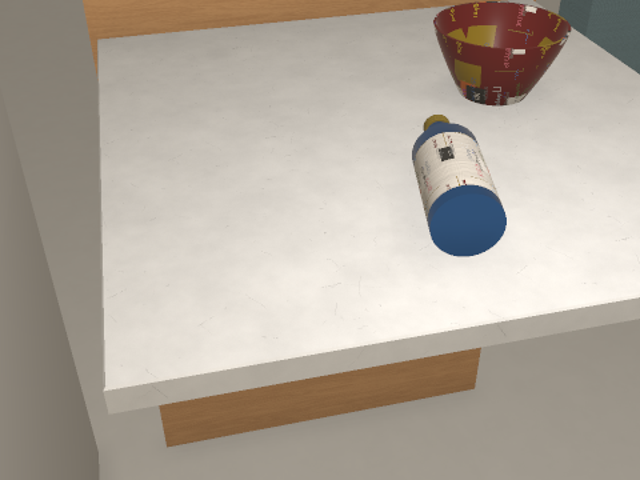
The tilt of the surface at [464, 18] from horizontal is 71°.
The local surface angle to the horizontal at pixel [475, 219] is 90°.
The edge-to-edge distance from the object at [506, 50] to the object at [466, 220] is 11.0 cm.
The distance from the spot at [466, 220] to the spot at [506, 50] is 29.3 cm.
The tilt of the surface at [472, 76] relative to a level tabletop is 64°.
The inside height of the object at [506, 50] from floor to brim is 8.8 cm.
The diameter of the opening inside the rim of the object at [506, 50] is 16.0 cm.
